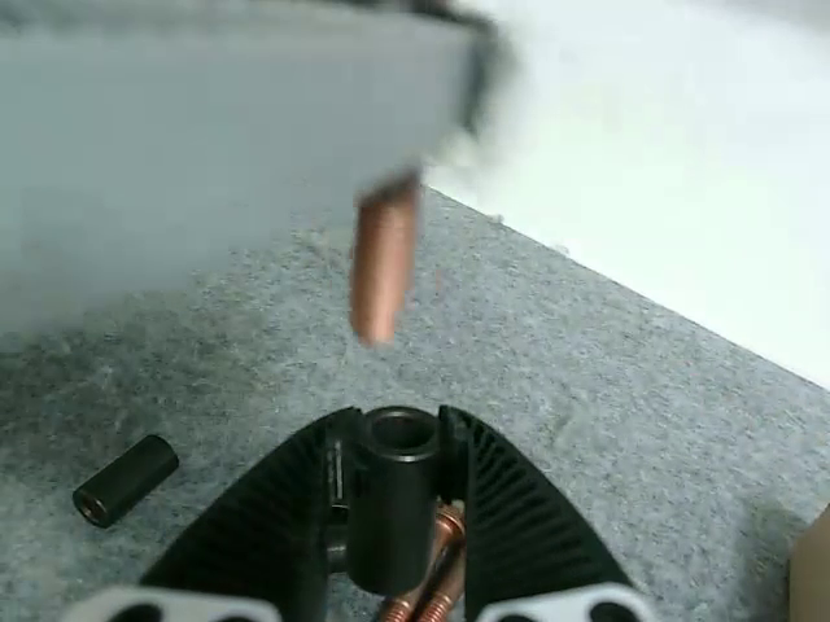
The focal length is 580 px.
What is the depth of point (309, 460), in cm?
10.6
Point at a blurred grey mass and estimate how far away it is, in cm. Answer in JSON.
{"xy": [235, 117], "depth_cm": 4.6}
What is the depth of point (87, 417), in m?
0.25
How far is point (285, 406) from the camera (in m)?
0.28
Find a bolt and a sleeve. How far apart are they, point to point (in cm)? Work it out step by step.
Bolt: at (385, 266), depth ~ 9.6 cm
Sleeve: at (392, 486), depth ~ 11.4 cm
Offset in the image plane ~ 4.2 cm
Depth offset = 11.4 - 9.6 = 1.8 cm
Straight-line distance = sqrt(offset in the image plane**2 + depth offset**2) = sqrt(4.2**2 + 1.8**2) = 4.6 cm
